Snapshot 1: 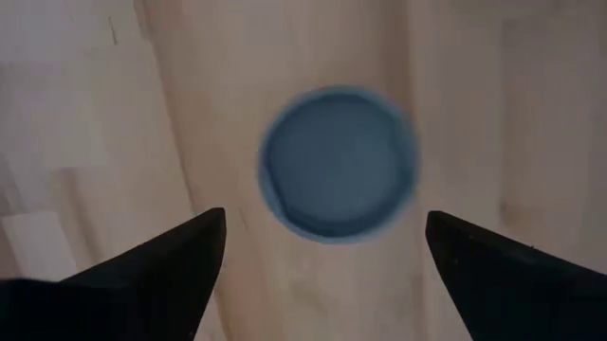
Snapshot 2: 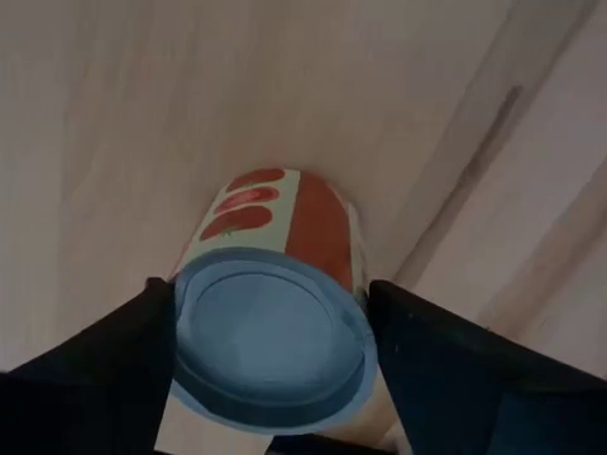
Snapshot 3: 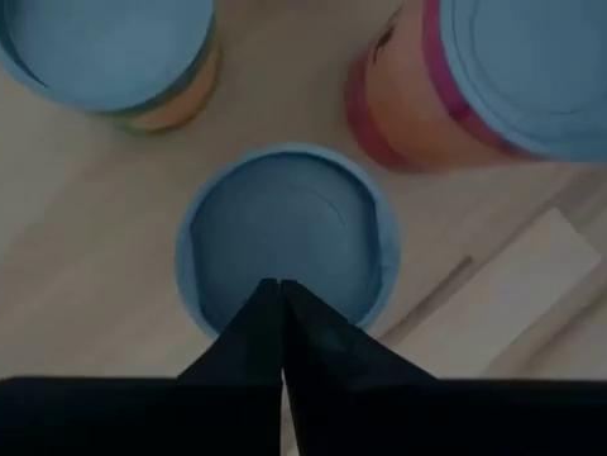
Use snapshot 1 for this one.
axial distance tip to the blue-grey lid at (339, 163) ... 7.6cm
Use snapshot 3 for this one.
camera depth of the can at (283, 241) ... 12.0cm
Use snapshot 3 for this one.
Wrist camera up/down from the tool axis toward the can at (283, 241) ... up
